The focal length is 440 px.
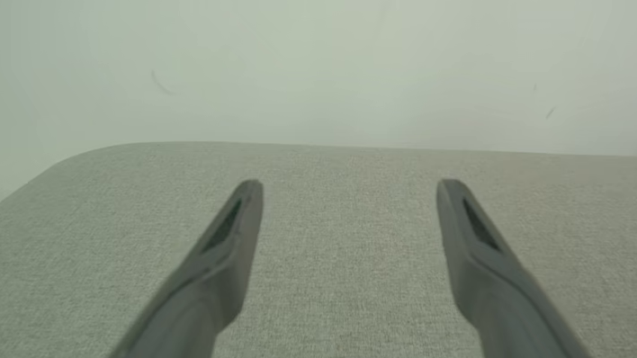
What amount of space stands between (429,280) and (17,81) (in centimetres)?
62.6

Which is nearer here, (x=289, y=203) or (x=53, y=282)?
(x=53, y=282)

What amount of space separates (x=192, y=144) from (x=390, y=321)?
30.9 cm

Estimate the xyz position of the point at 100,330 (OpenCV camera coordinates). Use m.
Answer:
(-0.117, 0.081, 0.236)

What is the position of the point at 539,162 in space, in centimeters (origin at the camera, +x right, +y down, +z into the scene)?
(22.1, -1.7, 42.4)

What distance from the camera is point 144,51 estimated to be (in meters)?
0.585

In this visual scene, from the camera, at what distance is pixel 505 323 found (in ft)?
0.226

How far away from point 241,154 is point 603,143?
520 millimetres

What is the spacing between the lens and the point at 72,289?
0.869ft

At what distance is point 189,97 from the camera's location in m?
0.607

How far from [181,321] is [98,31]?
612 mm

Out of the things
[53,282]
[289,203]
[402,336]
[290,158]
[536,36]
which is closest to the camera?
[402,336]

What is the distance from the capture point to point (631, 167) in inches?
16.56

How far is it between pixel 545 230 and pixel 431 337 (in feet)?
0.457

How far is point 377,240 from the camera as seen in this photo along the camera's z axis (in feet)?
0.970

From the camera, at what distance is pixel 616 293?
0.250 meters

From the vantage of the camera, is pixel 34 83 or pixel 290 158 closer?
pixel 290 158

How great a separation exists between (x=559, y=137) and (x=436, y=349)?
0.502 m

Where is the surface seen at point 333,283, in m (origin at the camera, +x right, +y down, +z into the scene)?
(0.009, 0.063, 0.261)

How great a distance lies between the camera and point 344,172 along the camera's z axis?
0.389 m

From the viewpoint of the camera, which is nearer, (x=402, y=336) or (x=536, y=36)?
(x=402, y=336)

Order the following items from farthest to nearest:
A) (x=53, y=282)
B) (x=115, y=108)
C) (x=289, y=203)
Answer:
(x=115, y=108) > (x=289, y=203) > (x=53, y=282)

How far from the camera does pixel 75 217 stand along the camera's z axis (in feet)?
1.110
